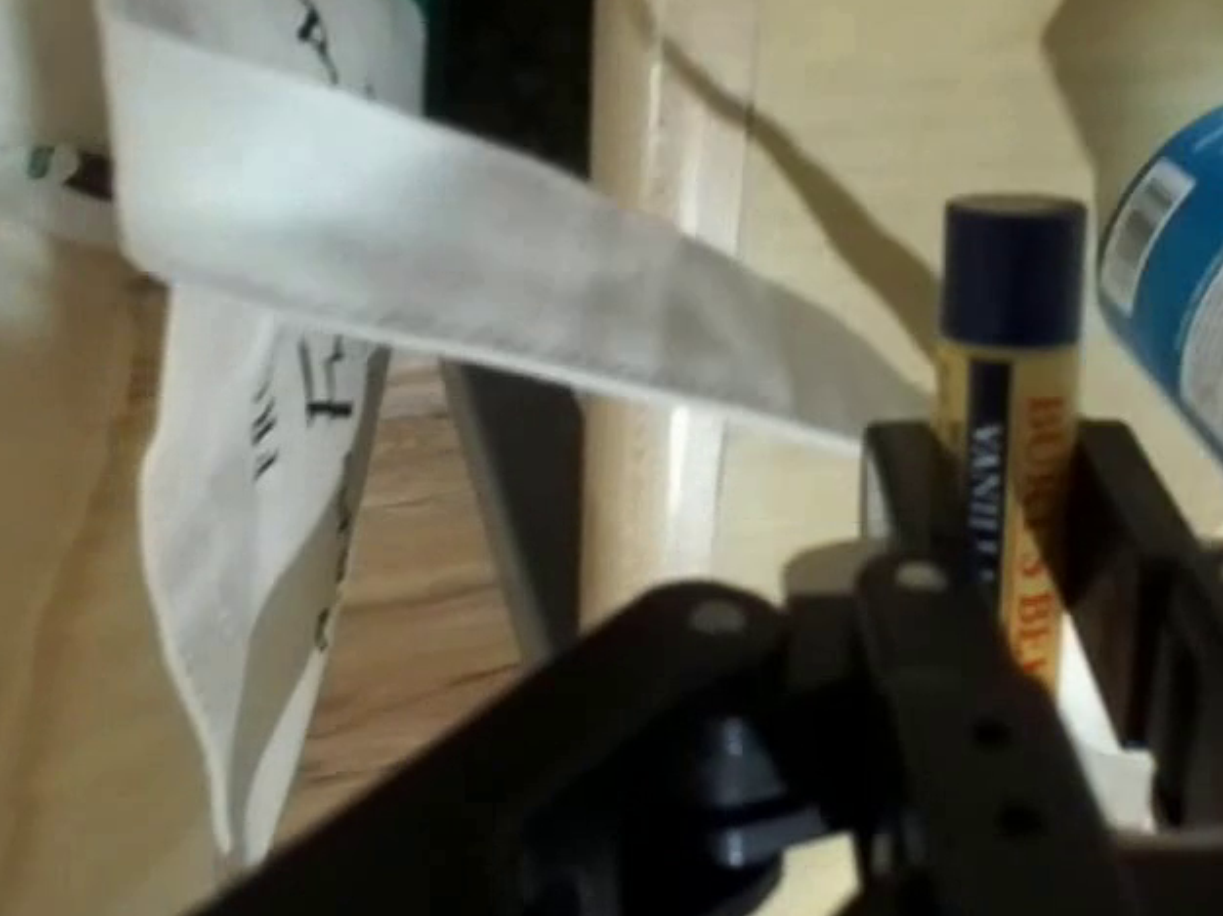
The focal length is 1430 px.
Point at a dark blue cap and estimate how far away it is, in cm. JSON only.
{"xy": [1016, 237], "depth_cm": 15.2}
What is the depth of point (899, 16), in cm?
27.1
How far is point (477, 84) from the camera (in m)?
0.41
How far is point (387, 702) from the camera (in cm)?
157.1
